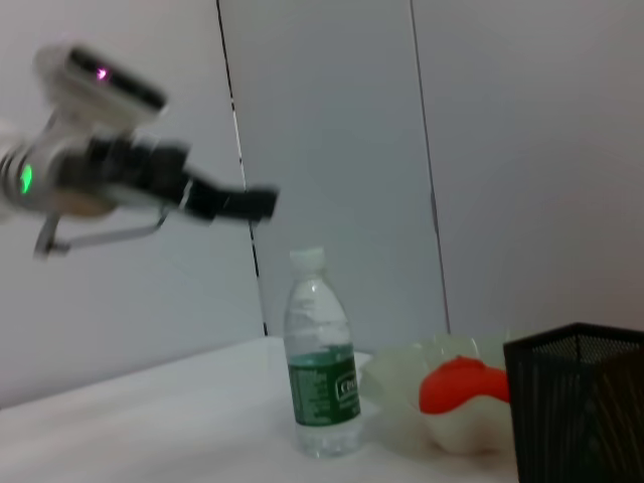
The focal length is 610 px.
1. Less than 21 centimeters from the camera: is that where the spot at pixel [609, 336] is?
no
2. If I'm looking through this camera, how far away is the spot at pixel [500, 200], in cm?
around 63.6 centimeters
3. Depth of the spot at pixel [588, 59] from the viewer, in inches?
around 21.2 inches
